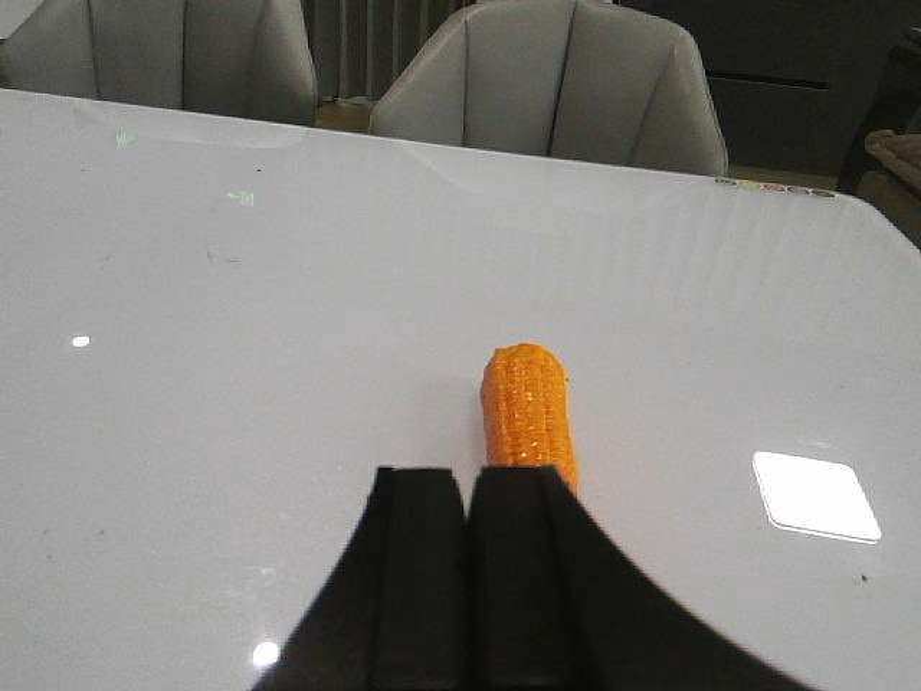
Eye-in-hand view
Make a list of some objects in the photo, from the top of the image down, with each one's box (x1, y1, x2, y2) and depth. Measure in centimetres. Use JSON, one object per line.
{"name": "gray upholstered chair", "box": [370, 0, 727, 176], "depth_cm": 99.9}
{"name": "gray upholstered chair", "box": [0, 0, 317, 125], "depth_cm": 112.2}
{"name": "orange bumpy object", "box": [481, 343, 579, 494], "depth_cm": 36.7}

